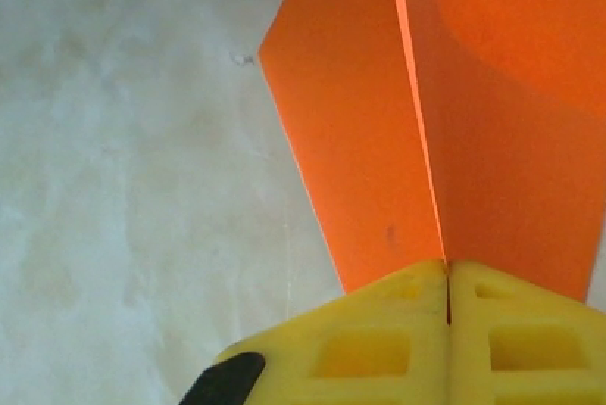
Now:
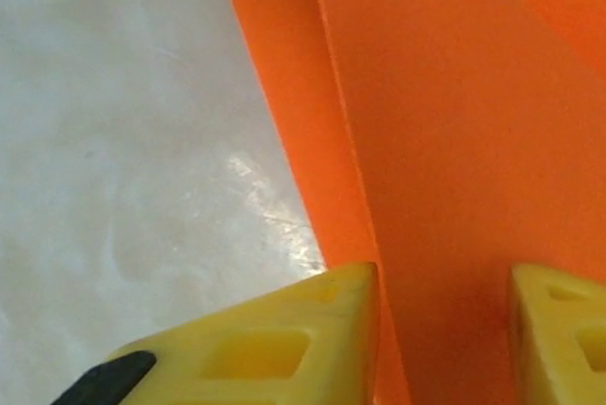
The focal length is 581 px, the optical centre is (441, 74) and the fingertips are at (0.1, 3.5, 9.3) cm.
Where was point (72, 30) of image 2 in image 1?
[192, 147]
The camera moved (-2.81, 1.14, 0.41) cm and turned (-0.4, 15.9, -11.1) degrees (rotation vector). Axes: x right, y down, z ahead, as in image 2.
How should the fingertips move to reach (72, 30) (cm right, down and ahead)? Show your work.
Same point in image 1: (192, 147)
Lens distortion: small
Corrected for the turn = (192, 147) rotated by (0.4, -15.9, 11.1) degrees = (-42, 80)
Shift in x = -42 - 72 = -114 px
Pixels from centre = -42 - 441 = -483 px
Depth = (focal length · move right - pixels from centre · move ahead) / shift = (581 · (-2.81) - (-483) · 0.41) / (-114) = (-1632.61 - (-198.03)) / (-114) = -1434.58 / (-114) = 12.6 cm
Right of the camera = (x - centre x) · depth / focal length = (72 - 441) · 12.6 / 581 = -8.0 cm
Down from the camera = (y - centre y) · depth / focal length = (30 - 74) · 12.6 / 581 = -1.0 cm
From the fingertips = (right, down, depth) - fingertips = (-8.0, -1.0, 12.6) - (0.1, 3.5, 9.3) = (-8.1, -4.5, 3.3) cm
Between the fingers? no
